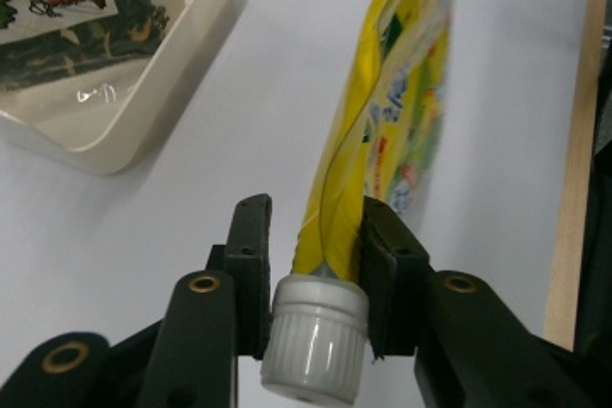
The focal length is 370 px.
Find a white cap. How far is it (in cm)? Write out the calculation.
Position in the image: (318, 332)
Opposite edges: (271, 331), (362, 348)
Size in pixels = sqrt((362 - 271)**2 + (348 - 331)**2) = 93 px
True size ~ 1.9 cm
Distance = focal length * true size / size in pixels = 370 * 1.9 / 93 = 7.6 cm
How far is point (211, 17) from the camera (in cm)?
30.8
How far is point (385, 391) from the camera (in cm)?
21.2
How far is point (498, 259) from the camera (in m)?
0.233
